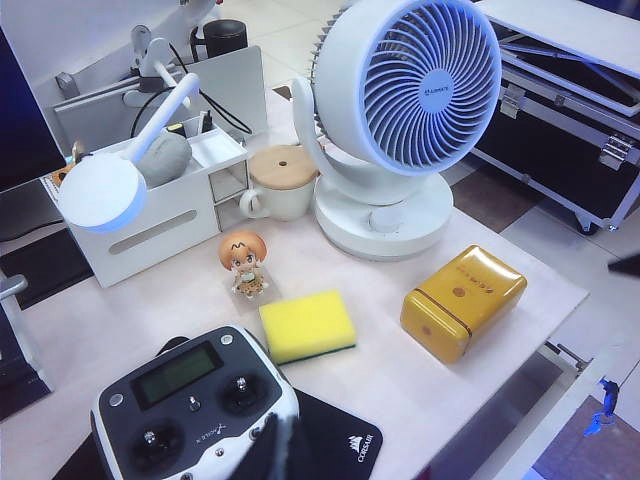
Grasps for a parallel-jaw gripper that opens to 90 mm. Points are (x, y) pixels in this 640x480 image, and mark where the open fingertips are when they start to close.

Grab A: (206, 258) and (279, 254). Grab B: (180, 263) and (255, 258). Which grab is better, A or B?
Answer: A

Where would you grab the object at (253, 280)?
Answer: [[206, 260], [279, 254]]

